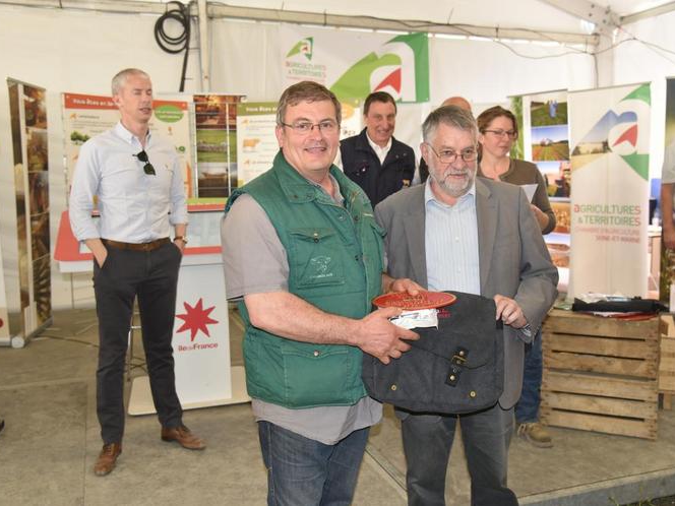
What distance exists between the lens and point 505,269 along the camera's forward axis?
203cm

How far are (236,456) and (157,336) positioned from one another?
740 millimetres

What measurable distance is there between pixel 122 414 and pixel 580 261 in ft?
15.6

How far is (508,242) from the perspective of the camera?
2.04 meters

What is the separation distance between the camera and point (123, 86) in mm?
3070

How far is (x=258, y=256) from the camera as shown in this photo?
154 centimetres

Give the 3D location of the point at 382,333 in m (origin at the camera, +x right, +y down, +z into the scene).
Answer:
(0.11, 0.19, 1.56)

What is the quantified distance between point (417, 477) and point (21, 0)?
6175mm

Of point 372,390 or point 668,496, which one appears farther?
point 668,496

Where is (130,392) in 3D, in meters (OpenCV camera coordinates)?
(-1.37, 0.92, 4.29)

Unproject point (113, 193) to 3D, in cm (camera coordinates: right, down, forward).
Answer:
(-108, -29, 311)

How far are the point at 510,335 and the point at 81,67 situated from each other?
5.95m

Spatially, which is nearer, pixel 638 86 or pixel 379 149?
pixel 379 149

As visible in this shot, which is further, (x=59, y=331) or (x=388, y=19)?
(x=388, y=19)

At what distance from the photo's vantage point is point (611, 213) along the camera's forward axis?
20.4 feet

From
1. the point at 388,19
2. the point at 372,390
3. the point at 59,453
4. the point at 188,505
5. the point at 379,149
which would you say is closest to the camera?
the point at 372,390

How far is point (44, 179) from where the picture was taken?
604 centimetres

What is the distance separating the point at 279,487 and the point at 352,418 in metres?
0.26

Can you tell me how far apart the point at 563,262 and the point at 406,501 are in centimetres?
465

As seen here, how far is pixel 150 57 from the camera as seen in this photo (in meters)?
6.82

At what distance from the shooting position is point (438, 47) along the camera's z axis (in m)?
7.92

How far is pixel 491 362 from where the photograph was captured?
1.79 metres

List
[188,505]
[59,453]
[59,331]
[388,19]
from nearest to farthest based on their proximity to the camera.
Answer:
[188,505], [59,453], [59,331], [388,19]
